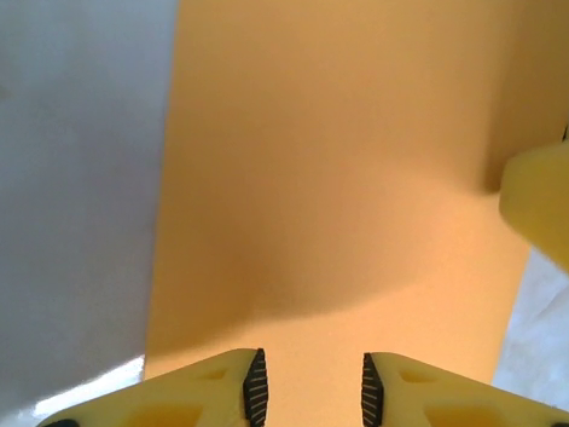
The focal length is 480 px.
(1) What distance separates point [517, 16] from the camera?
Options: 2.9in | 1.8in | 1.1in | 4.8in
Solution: 4.8in
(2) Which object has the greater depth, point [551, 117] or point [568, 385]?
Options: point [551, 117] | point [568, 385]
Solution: point [568, 385]
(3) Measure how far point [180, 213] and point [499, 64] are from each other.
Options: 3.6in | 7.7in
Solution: 3.6in
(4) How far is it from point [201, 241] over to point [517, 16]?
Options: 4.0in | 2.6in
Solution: 4.0in
